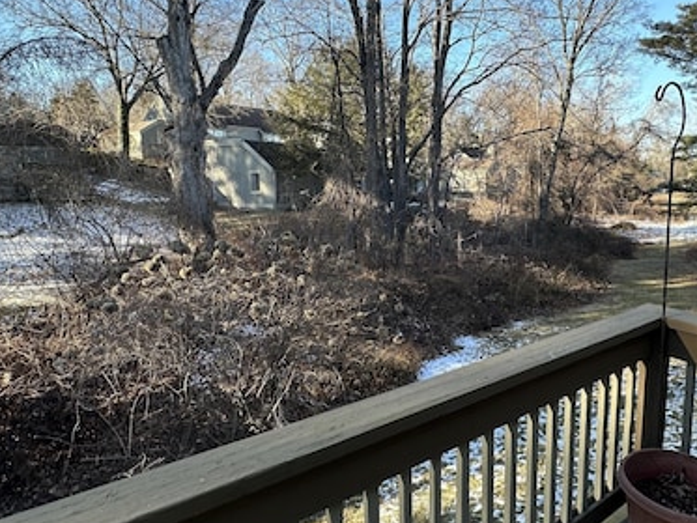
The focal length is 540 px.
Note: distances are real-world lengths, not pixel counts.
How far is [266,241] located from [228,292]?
2.28 meters

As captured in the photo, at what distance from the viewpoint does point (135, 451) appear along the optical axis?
4.09 m

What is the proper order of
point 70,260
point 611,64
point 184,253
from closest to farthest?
1. point 70,260
2. point 184,253
3. point 611,64

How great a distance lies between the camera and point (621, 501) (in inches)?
81.5

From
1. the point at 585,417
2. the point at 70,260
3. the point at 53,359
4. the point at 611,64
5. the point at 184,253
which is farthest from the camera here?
the point at 611,64

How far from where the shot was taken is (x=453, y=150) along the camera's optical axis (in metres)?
12.9

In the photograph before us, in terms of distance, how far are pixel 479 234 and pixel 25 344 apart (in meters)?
8.41

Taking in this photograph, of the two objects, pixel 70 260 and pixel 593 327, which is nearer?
pixel 593 327

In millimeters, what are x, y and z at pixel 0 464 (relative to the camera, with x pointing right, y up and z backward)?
(-2178, -1289, -3925)

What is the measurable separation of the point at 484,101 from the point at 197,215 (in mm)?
9443

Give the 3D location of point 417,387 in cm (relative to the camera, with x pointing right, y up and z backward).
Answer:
(18, -32, -137)

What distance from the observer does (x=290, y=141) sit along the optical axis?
1997 centimetres

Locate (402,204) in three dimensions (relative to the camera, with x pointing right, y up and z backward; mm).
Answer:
(1032, 1045, -9723)

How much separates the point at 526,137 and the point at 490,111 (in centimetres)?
240

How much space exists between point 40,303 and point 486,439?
459 cm

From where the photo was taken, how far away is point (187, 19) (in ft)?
28.2

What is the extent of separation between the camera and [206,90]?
28.9ft

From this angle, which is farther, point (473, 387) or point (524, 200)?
point (524, 200)

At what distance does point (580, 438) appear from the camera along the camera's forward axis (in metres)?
1.82

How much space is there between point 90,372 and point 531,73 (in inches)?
398

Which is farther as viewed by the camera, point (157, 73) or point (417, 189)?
point (157, 73)

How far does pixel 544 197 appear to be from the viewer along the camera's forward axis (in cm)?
1195

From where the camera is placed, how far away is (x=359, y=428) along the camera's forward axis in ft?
3.88
